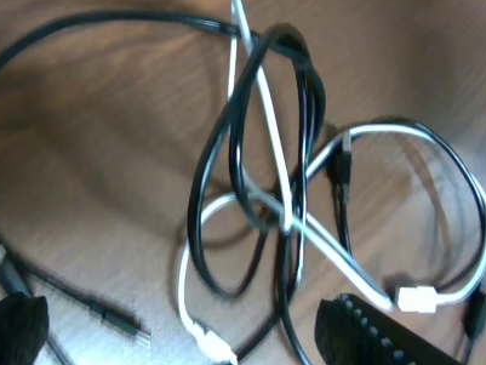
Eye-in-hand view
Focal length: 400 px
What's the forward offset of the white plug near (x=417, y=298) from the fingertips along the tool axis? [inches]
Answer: 5.2 in
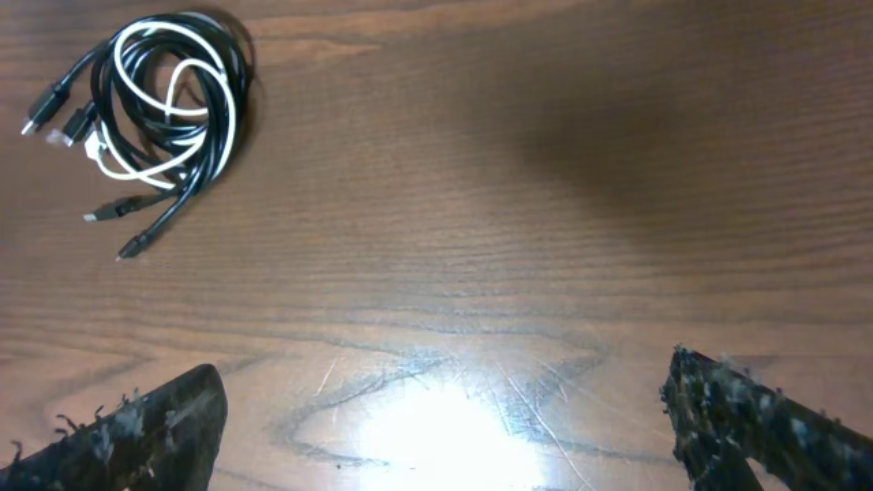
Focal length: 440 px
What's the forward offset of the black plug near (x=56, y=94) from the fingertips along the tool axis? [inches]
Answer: 9.6 in
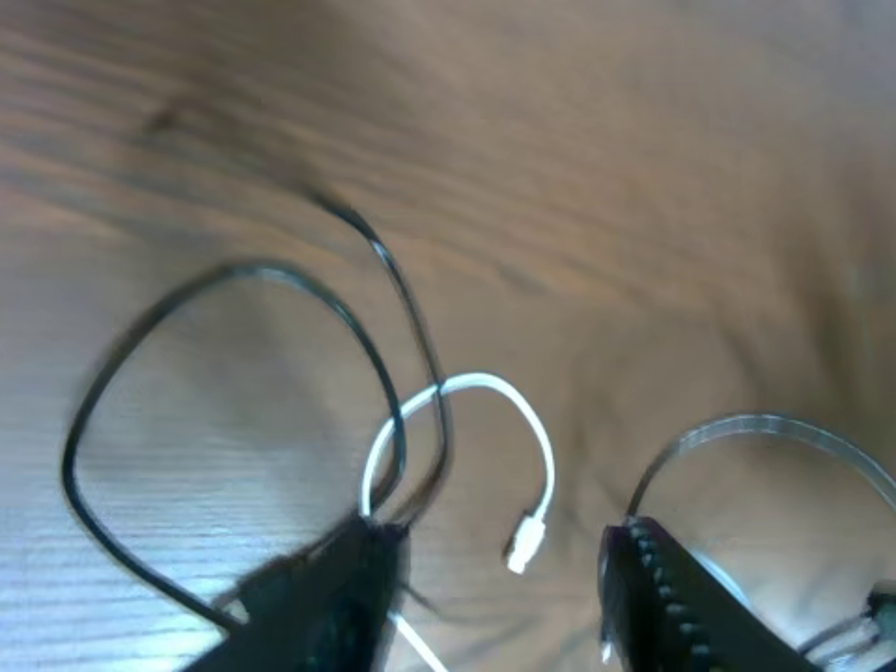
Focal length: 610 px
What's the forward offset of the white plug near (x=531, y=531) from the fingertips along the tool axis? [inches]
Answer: 7.1 in
